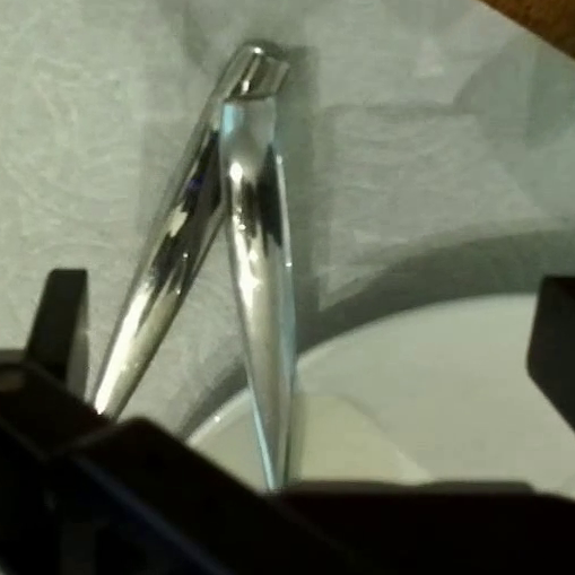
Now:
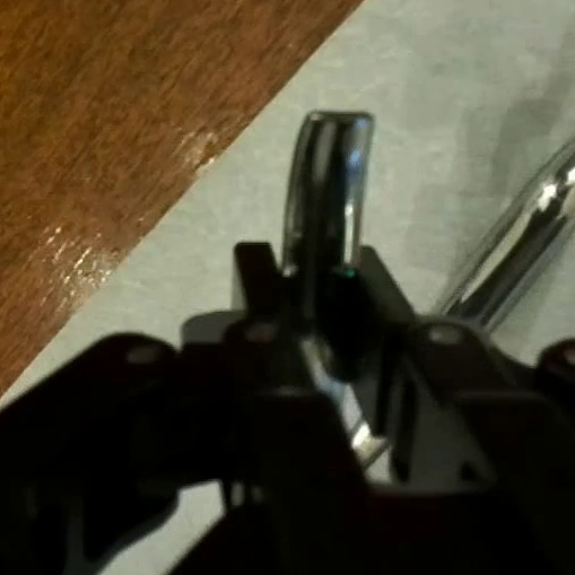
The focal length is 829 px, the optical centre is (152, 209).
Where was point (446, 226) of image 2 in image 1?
[140, 156]
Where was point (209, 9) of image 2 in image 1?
out of view
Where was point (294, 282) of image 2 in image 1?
moved
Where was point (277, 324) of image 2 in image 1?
on the gripper
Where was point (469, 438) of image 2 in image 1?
on the gripper
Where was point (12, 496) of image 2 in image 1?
on the gripper
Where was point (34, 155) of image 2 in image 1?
out of view
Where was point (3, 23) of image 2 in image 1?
out of view
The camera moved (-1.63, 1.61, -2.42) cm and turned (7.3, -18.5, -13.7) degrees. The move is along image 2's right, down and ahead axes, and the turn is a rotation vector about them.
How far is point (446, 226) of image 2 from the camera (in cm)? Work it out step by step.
In image 1: (140, 156)
Lens distortion: small
With the camera's turn undone = (140, 156) rotated by (-7.3, 18.5, 13.7) degrees = (415, 294)
Parallax in y = 294 - 226 = 68 px
Pixels from centre = 294 - 209 = 85 px
Depth = (focal length · move down - pixels from centre · move ahead) / parallax = (829 · 1.61 - 85 · (-2.42)) / 68 = (1334.69 - (-205.7)) / 68 = 1540.39 / 68 = 22.7 cm
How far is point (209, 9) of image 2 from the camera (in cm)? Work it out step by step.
In image 1: out of view, so can't triangulate
Depth ≈ 25.0 cm
